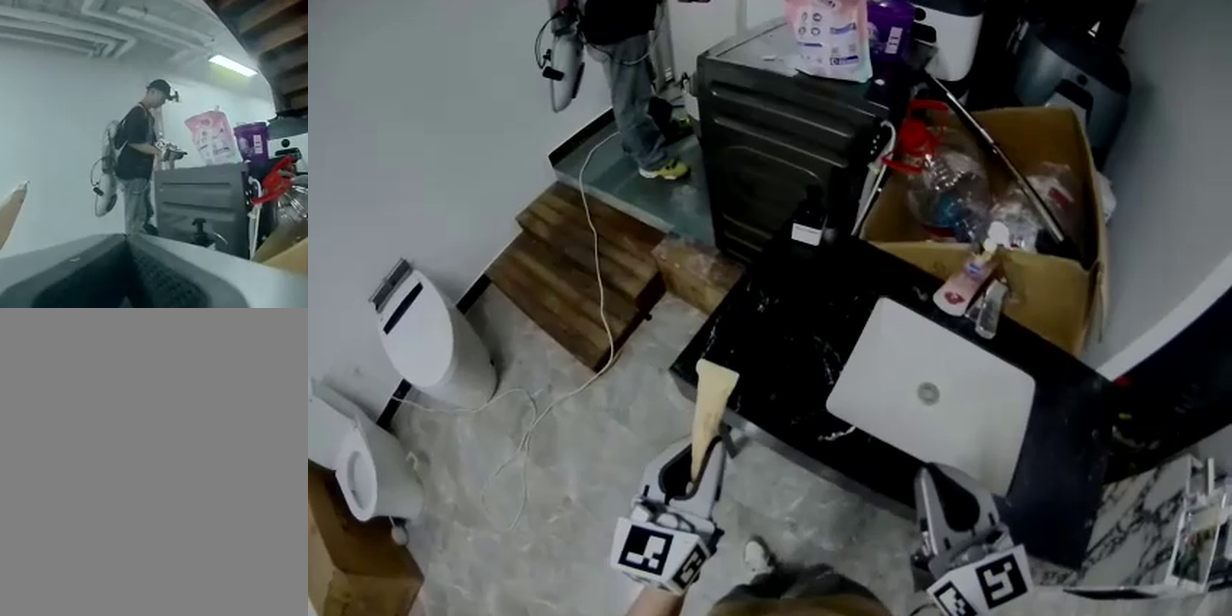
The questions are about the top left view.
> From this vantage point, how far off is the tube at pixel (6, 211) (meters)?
about 0.26 metres
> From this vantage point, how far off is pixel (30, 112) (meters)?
about 1.95 metres
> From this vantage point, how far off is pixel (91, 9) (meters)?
about 1.69 metres
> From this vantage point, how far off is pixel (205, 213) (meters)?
about 0.88 metres
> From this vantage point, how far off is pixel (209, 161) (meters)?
about 0.90 metres
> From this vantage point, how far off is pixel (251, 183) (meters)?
about 0.76 metres
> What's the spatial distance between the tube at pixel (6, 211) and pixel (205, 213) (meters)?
about 0.76 metres
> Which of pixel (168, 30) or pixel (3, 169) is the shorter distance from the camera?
pixel (3, 169)
